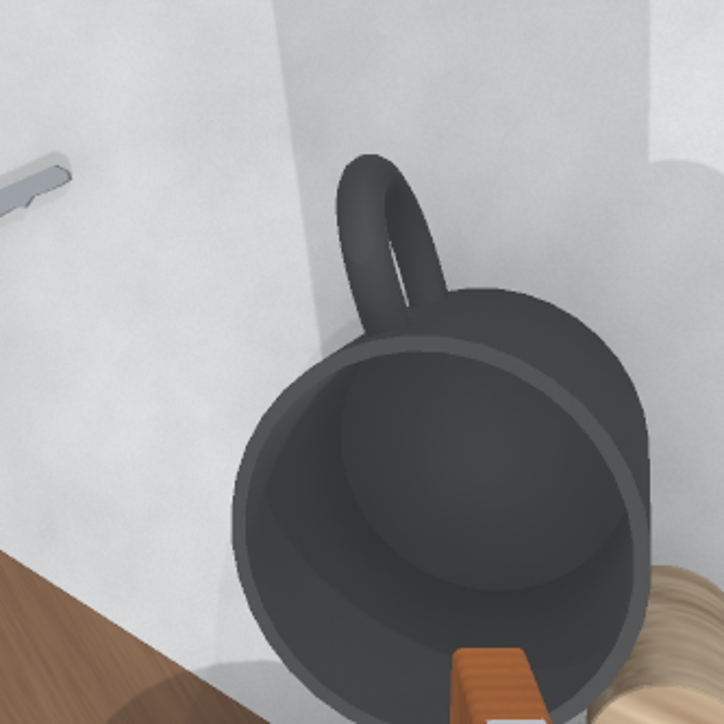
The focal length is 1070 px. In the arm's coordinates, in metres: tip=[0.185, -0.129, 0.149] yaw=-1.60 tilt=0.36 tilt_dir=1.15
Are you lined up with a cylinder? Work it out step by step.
Cylinder: pixel (681, 683)
Spot straight below the gripper: (436, 381)
Gap right in the image ≈ 0.058 m
Gap up in the image ≈ -0.043 m
Image right, in the arm's axes = (cos(yaw), sin(yaw)) = (cos(-1.60), sin(-1.60)) = (-0.029, -1.000)
Image up, in the arm's axes = (-sin(yaw), cos(yaw)) = (1.000, -0.029)
Move = gap right * image right + gap up * image up = 0.058 * (-0.029, -1.000) + (-0.043) * (1.000, -0.029) = (-0.045, -0.057) m
Goal = tip + move = (0.185, -0.129) + (-0.045, -0.057) = (0.140, -0.186) m
Length of the move = sqrt((-0.045)^2 + (-0.057)^2) = 0.073 m
Lined up (within 0.02 m)? 0.073 >= 0.02, so no
